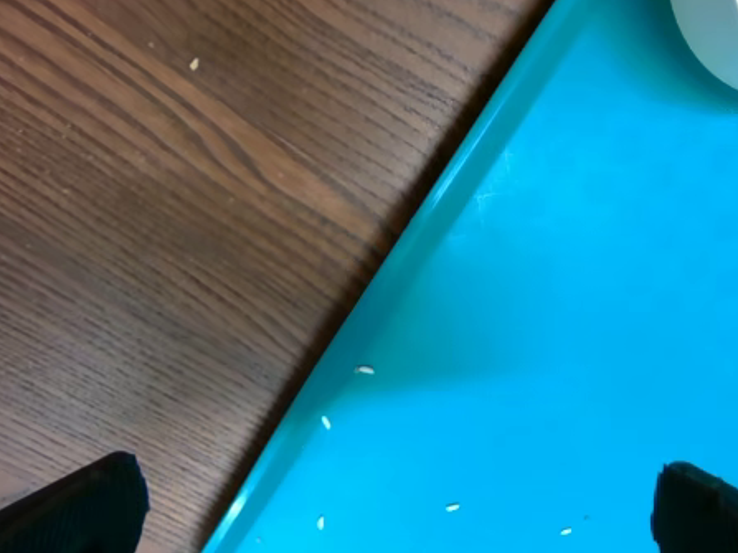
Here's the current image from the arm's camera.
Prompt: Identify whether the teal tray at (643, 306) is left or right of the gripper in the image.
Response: Right

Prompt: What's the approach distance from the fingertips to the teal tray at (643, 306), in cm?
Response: 11.9 cm

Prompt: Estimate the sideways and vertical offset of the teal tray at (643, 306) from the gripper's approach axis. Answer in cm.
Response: Right 9.7 cm and down 2.6 cm

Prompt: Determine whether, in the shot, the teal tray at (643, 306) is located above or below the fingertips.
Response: Above

